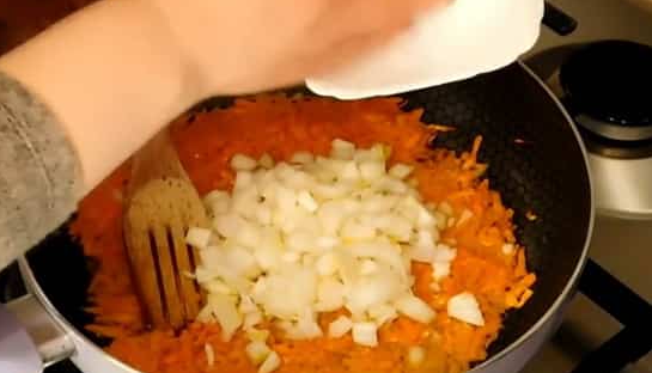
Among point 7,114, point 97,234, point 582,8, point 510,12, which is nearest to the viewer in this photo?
point 7,114

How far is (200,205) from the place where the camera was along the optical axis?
2.38 feet

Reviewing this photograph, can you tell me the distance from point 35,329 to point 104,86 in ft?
0.57

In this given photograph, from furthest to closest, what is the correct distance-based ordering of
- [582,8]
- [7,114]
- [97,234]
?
[582,8]
[97,234]
[7,114]

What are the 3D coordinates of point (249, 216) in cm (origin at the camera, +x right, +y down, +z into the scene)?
(-5, 2, 76)

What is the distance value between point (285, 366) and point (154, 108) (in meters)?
0.24

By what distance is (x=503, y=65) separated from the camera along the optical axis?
1.89ft

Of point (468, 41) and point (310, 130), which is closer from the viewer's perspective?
point (468, 41)

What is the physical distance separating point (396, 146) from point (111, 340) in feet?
0.84

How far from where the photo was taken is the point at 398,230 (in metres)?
0.75

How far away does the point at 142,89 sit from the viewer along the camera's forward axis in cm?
48

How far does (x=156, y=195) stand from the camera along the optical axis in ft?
2.26

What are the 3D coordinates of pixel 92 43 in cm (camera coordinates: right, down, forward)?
(-10, -6, 47)

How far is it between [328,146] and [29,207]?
389 mm

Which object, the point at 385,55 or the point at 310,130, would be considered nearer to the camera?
the point at 385,55

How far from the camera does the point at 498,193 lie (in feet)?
2.61

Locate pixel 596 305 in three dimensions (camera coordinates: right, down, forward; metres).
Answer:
(0.16, 0.07, 0.70)

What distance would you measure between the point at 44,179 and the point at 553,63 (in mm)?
479

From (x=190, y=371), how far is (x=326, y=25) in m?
0.24

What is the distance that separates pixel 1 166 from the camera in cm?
44

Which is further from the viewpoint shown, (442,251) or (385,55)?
(442,251)

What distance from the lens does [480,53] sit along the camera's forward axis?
22.4 inches

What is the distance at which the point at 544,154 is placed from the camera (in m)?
0.77
